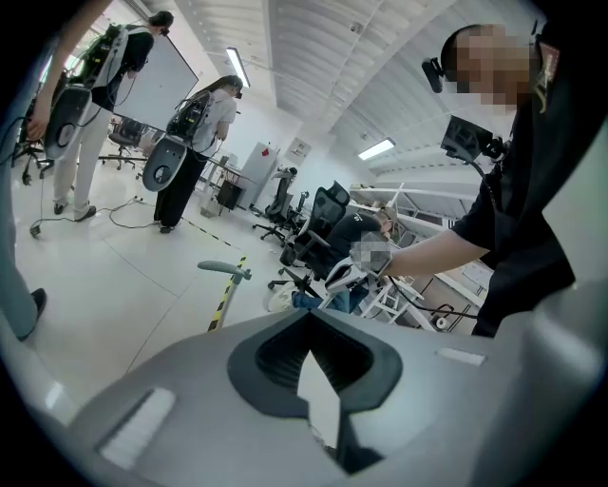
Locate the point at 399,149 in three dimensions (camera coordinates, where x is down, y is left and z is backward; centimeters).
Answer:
(-190.5, -198.5, -242.6)

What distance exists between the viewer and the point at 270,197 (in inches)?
135.44

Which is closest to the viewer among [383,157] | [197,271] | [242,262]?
[197,271]

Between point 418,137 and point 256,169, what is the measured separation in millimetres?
3227

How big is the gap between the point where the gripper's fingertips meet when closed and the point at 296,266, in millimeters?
1987

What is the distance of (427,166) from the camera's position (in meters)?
2.246

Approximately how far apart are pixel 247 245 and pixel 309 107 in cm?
344.5

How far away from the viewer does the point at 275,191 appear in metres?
3.421

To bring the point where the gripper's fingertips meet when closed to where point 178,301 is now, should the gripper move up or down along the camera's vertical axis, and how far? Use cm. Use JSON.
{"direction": "down", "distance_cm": 32.7}

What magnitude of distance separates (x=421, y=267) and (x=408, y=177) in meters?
3.471

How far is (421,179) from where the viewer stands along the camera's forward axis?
230.6 cm

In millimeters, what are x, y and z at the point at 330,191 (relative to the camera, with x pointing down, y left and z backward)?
(-494, -252, -1416)

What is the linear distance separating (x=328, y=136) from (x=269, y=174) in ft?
6.023

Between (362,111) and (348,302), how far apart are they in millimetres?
3149

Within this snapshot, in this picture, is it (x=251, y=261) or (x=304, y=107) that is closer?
(x=251, y=261)

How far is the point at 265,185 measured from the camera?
3.337m

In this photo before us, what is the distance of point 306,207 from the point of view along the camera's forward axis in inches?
141.07

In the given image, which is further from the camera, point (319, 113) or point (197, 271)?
point (319, 113)

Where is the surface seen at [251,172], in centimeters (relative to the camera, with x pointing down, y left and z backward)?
(-147.1, 118.3, -286.7)

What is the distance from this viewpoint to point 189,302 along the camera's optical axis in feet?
2.350

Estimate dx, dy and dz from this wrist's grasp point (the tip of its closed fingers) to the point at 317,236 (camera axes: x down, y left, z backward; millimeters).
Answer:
(-81, -89, -1013)

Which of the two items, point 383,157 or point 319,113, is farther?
point 383,157

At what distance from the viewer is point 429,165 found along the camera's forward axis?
7.113 ft

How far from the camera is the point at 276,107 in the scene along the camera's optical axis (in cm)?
280.8

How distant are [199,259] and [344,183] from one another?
369.7cm

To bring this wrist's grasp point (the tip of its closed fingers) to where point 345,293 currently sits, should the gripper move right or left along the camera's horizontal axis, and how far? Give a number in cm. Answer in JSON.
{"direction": "right", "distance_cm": 29.5}

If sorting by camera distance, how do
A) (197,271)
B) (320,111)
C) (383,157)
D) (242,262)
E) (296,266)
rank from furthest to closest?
(383,157) → (320,111) → (296,266) → (242,262) → (197,271)
